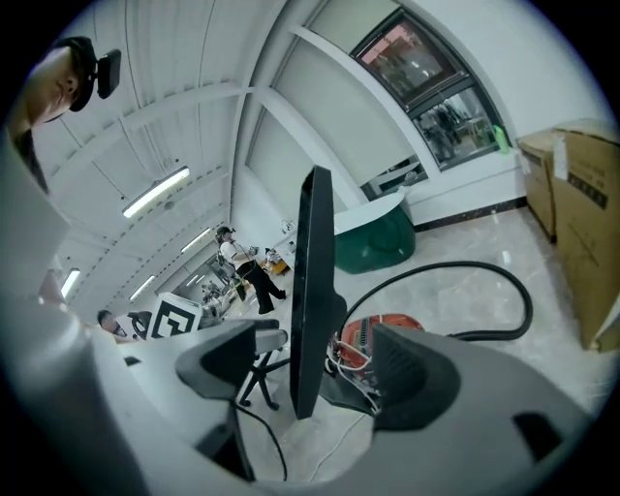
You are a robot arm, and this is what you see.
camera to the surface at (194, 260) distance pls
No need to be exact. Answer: 4.8 meters, roughly.
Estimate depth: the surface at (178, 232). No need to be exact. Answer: Approximately 3.3 meters.
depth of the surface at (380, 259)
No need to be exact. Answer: That's 1.3 meters.
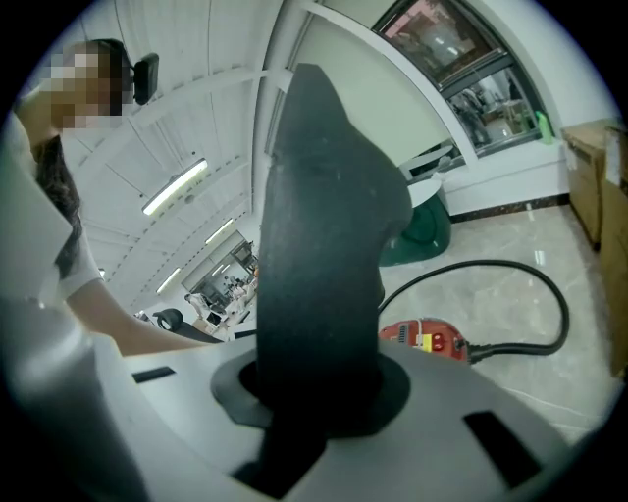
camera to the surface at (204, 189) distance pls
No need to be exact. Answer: 2.3 meters, roughly.
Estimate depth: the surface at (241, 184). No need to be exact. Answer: Approximately 3.7 meters.
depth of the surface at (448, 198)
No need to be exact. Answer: That's 1.0 meters.
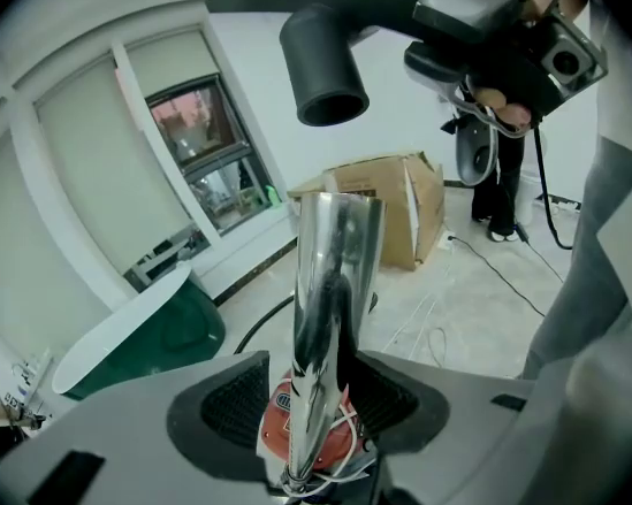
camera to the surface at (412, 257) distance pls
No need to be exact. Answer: 0.9 meters, roughly.
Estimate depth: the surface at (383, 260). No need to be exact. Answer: Approximately 1.1 meters.
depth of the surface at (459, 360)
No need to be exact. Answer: That's 0.5 meters.
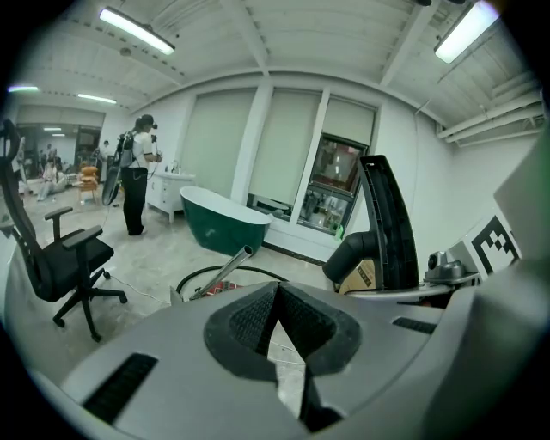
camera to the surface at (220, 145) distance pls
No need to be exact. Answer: 1.9 meters, roughly.
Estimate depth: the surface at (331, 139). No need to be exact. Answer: Approximately 1.7 meters.
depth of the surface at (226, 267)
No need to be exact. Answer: That's 0.4 meters.
